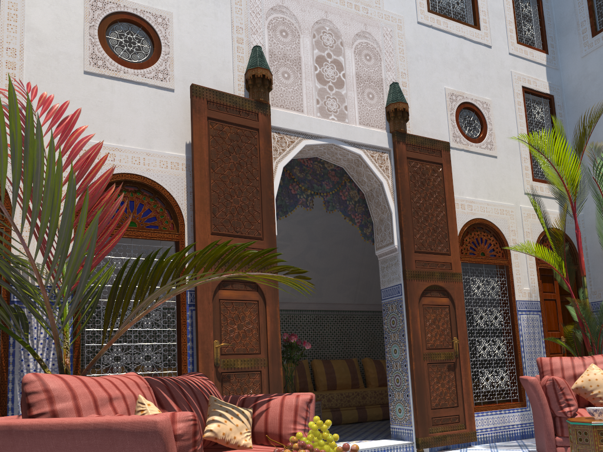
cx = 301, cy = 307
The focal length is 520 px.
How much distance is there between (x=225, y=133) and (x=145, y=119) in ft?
1.65

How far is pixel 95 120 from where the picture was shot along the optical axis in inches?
123

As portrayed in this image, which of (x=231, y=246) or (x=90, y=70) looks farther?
(x=90, y=70)

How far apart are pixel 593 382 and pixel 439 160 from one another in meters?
2.11

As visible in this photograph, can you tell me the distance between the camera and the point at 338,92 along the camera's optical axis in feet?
13.1

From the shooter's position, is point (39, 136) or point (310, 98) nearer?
point (39, 136)

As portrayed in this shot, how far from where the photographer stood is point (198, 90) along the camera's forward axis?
334 centimetres

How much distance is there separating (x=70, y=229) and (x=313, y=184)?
2.47 metres

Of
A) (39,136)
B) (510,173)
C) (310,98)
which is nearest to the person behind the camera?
(39,136)

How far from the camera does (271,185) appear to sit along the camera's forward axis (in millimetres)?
3533

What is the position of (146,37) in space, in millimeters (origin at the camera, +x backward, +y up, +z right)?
(-5787, 3025, -1741)

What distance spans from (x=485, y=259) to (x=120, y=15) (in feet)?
10.9

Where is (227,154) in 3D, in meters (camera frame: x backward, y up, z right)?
(-3.39, 1.01, -0.49)

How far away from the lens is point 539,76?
17.0 ft

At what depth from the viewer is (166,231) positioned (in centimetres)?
325

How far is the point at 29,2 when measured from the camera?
3047mm

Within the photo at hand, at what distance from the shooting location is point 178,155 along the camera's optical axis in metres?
3.33

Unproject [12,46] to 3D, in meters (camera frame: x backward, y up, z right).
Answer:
(-2.96, 1.50, -1.66)

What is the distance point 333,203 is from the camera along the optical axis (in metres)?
4.17

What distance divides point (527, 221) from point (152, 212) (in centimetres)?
341

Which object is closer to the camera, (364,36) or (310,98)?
(310,98)

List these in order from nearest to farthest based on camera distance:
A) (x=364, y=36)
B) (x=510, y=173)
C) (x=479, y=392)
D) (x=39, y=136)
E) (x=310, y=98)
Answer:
(x=39, y=136)
(x=310, y=98)
(x=364, y=36)
(x=510, y=173)
(x=479, y=392)

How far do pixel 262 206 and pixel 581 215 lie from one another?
11.4 ft
